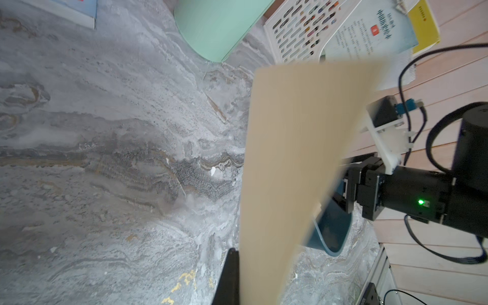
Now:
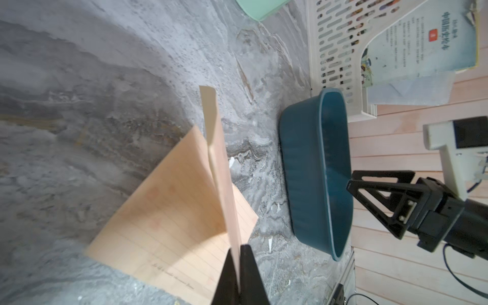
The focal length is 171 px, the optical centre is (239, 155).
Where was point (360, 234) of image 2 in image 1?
[386, 228]
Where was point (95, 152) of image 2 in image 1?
[108, 175]
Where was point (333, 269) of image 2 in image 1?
[355, 266]
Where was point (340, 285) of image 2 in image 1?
[370, 284]
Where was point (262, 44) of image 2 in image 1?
[228, 77]
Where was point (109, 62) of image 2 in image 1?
[112, 119]
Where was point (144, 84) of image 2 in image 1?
[136, 127]
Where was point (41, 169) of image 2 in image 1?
[77, 190]
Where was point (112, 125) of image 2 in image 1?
[117, 157]
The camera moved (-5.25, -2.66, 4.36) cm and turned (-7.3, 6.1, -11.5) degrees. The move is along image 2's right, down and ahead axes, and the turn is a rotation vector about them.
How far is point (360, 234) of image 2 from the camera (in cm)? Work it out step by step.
Match in image 1: (386, 228)
Lens distortion: small, but non-square pixels can throw off triangulation
Estimated depth ≈ 63.5 cm
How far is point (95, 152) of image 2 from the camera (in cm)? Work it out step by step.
Match in image 1: (108, 175)
Lens distortion: small
Without the rotation = (108, 175) rotated by (7.3, -6.1, 11.5) degrees = (77, 123)
Disparity in y = 123 - 152 = -29 px
Pixels from centre = 123 - 155 = -32 px
Depth = (focal length × move down - pixels from centre × move ahead) / disparity = (171 × (-2.66) - (-32) × 4.36) / (-29) = (-454.86 - (-139.52)) / (-29) = -315.34 / (-29) = 10.9 cm
